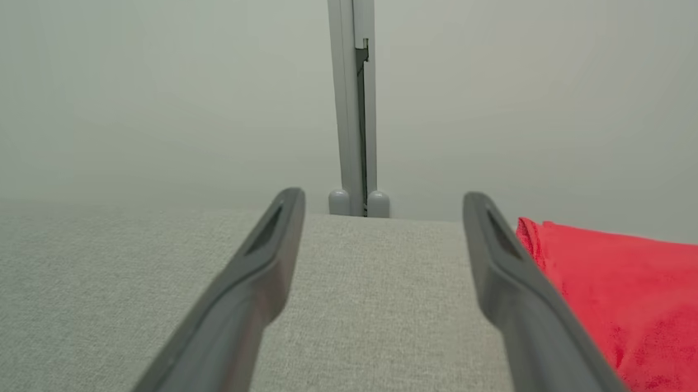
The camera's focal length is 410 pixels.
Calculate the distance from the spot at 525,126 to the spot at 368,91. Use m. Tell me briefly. About 0.253 meters apart.
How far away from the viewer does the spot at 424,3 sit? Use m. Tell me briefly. Approximately 0.549 meters.
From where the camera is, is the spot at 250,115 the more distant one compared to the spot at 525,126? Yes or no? yes
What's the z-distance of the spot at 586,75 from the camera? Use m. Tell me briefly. Somewhere near 0.537 meters.
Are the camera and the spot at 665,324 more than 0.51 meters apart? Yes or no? no
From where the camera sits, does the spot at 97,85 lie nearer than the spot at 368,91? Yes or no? no
